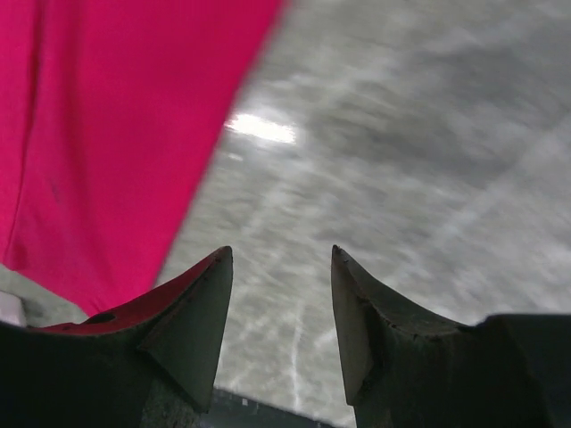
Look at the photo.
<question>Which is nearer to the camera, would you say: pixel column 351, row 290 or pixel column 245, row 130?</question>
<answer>Pixel column 351, row 290, by the look of it.</answer>
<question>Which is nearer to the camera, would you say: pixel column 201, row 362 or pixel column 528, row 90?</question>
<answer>Pixel column 201, row 362, by the look of it.</answer>
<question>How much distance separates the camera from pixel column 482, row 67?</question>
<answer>Close to 17.8 centimetres.</answer>
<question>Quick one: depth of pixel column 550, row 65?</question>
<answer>Estimated at 17.2 centimetres.</answer>
